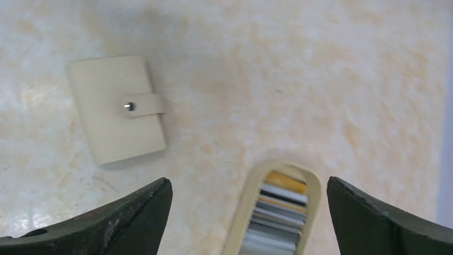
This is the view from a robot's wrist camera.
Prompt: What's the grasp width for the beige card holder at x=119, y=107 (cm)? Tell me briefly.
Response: In reality, the beige card holder at x=119, y=107 is 8.4 cm wide.

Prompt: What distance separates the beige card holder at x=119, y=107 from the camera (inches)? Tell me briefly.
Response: From the lens, the beige card holder at x=119, y=107 is about 11.0 in away.

